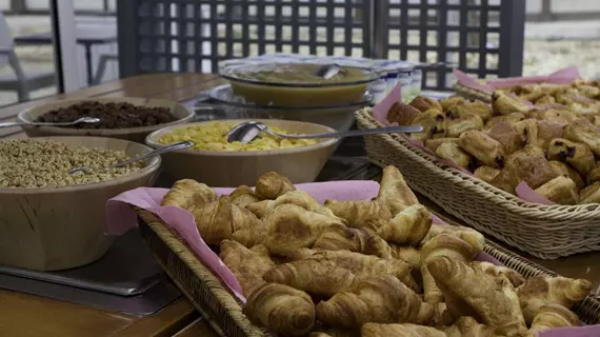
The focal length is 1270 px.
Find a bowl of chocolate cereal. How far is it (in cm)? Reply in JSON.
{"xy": [110, 116], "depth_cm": 172.7}
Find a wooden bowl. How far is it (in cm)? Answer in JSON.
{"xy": [247, 159], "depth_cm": 156.1}
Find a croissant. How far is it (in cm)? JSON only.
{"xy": [363, 264], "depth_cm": 125.2}
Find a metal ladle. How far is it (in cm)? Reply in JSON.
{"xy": [257, 127], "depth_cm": 168.8}
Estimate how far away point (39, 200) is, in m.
1.35
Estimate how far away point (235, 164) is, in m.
1.56
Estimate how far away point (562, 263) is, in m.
1.47
